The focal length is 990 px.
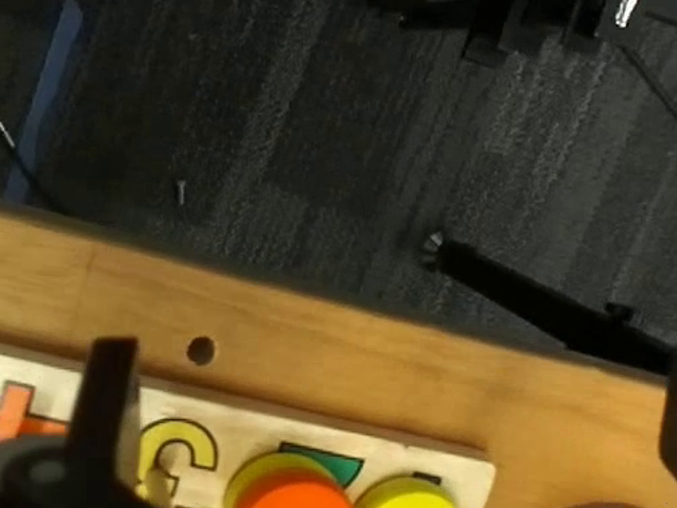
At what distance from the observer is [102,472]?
11.5 centimetres

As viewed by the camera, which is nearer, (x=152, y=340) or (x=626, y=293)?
(x=152, y=340)

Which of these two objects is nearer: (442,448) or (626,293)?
(442,448)

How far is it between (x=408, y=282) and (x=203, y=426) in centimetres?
105.4

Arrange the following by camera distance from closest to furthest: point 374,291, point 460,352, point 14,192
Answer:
point 460,352 < point 14,192 < point 374,291

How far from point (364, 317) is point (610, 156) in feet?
3.734

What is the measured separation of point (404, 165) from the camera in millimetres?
1310

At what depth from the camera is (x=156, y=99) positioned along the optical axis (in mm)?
1196

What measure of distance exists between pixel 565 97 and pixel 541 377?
1061mm

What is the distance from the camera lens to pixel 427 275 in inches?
53.22

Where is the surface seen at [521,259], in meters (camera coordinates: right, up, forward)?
(0.246, -0.007, 1.389)

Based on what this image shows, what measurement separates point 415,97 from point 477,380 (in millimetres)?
986

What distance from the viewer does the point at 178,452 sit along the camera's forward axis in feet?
0.985

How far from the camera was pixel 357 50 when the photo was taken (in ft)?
4.113

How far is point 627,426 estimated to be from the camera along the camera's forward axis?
35.4cm

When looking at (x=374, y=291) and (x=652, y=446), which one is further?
(x=374, y=291)

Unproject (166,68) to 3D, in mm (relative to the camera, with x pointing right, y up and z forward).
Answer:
(-212, 228, 1191)

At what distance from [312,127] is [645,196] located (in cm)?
48.6

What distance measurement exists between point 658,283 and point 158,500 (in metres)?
1.272

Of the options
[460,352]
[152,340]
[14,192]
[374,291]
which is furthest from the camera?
[374,291]

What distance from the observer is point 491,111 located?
4.346 ft

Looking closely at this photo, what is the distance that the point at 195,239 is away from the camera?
4.100 ft

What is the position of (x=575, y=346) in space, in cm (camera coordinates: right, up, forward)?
(21.8, -8.7, 95.7)
